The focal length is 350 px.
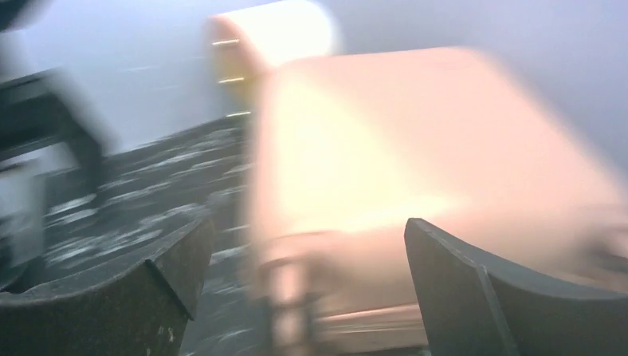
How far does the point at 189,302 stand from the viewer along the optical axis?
0.387 ft

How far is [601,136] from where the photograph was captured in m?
0.439

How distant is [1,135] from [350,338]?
1.128 feet

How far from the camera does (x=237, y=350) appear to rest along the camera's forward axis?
0.428 m

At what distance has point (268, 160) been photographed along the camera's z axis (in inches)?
13.44

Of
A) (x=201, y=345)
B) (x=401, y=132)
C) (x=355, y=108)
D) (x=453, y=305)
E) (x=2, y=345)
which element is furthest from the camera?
(x=201, y=345)

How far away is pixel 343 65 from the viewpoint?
47.6 cm

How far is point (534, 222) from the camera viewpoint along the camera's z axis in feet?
0.973

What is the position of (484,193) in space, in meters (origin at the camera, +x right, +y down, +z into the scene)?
(0.147, 0.014, 0.298)

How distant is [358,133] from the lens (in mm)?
361

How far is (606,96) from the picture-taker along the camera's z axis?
417 mm

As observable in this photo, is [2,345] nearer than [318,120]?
Yes

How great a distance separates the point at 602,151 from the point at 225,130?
67.2 cm

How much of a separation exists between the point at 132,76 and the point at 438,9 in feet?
2.034

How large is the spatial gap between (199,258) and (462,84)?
0.403 m

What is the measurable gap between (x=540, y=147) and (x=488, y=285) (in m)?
0.322

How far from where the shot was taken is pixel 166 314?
0.327 ft

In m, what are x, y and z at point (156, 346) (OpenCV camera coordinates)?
(-0.043, 0.046, 0.093)

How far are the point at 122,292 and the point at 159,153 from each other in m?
0.712

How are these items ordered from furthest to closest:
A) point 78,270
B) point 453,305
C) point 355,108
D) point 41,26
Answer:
point 41,26 → point 78,270 → point 355,108 → point 453,305

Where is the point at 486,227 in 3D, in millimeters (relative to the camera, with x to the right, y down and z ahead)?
(147, 43, 293)

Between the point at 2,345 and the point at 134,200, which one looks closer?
the point at 2,345

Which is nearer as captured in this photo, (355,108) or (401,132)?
(401,132)
